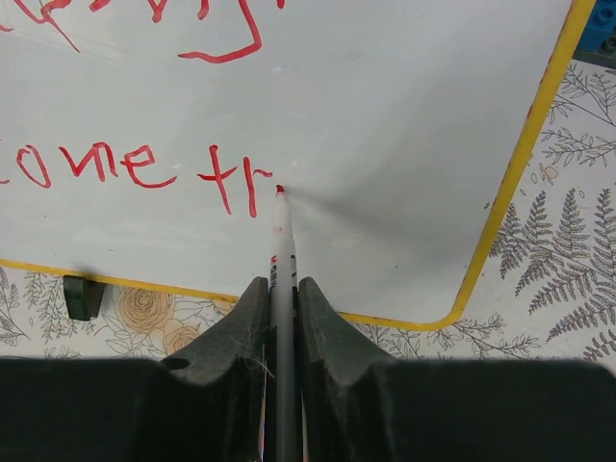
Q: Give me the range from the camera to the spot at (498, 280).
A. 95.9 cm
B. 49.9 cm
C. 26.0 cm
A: C
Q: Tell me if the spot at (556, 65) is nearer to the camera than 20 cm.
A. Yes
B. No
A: A
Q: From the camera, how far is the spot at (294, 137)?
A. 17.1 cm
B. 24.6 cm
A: A
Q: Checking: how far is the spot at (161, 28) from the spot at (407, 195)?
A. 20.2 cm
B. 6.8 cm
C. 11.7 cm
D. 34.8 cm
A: C
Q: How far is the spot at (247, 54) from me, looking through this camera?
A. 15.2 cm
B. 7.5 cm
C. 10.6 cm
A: A
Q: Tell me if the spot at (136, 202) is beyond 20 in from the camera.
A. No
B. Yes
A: A
